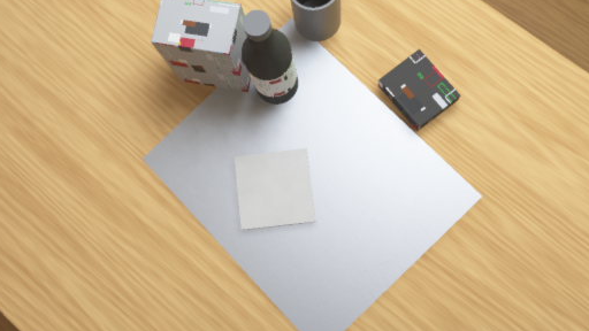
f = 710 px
Operator: What's the camera depth reading for the tile near x=274, y=189 (centimetres)? Format: JSON
Robot: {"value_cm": 95.4}
Operator: Quick one: depth of the box near x=203, y=40 (centimetres)? Format: JSON
Robot: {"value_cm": 83.0}
Operator: Guess how far point x=284, y=91 is from the lens. Report lengths in centimetres. Format: JSON
Robot: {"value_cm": 93.0}
Operator: Please identify which of point x=284, y=154 and point x=183, y=46 is nearest the camera. Format: JSON
Robot: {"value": "point x=183, y=46"}
